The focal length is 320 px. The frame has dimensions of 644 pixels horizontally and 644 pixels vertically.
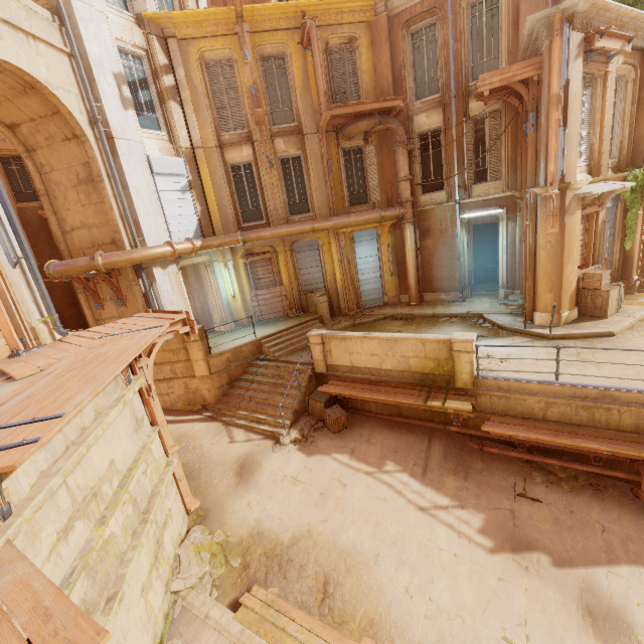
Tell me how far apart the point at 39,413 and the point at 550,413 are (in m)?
10.2

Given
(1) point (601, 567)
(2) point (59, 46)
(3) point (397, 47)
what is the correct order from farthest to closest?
1. (3) point (397, 47)
2. (2) point (59, 46)
3. (1) point (601, 567)

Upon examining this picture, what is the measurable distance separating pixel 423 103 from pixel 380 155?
260cm

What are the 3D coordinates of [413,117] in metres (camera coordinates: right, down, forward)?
(4.02, -9.03, 14.20)

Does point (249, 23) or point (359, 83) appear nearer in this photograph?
point (249, 23)

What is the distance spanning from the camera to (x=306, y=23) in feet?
39.2

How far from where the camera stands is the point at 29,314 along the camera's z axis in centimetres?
695

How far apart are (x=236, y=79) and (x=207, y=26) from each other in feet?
6.18

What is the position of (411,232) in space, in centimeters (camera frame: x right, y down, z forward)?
(414, -414, 1498)

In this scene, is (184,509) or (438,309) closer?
(184,509)

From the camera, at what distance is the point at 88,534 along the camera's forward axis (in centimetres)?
471

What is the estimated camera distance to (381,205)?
51.5ft

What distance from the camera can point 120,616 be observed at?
4.92 meters

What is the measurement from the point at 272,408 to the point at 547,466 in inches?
320

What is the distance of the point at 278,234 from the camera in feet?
46.1

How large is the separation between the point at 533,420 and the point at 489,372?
1.53 metres

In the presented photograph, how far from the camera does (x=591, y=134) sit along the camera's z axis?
10.9 m

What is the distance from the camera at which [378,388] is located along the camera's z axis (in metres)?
10.2

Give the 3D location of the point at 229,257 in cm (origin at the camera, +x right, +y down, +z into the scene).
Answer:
(-422, -298, 1477)

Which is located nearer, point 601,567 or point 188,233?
point 601,567

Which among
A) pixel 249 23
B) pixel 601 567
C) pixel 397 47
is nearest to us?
pixel 601 567

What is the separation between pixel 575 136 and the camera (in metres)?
9.62

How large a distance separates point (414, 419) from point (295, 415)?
3.85 meters
